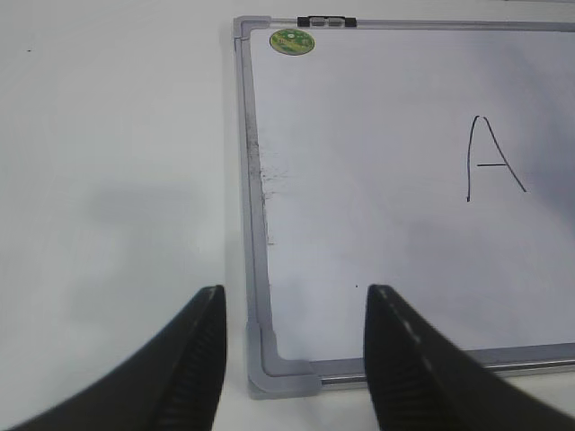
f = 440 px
[request] What depth does the camera see pixel (285, 234) at? In centimeters, please. Leave out the unit.
[reply] 36.0
[request] Check whether the distance from the camera to pixel (415, 197) exceeds 20 centimeters. Reply YES or NO.
[reply] YES.
[request] does the camera sit more than 29 centimeters from pixel (208, 82)
Reply YES or NO.
[reply] YES.
[request] What's the camera's distance to pixel (486, 210)? In centimeters, please. Leave out the unit.
[reply] 38.9
[request] Compute the norm of the vector from pixel (486, 210) to pixel (415, 197). In centimeters, please. Leave out the unit.
[reply] 6.2
[request] Relative to the camera, is pixel (222, 303) nearer than pixel (482, 57)? Reply YES or NO.
[reply] YES.
[request] Give the depth of pixel (548, 269) relative to the camera. In centimeters, please. Leave out the unit.
[reply] 35.6
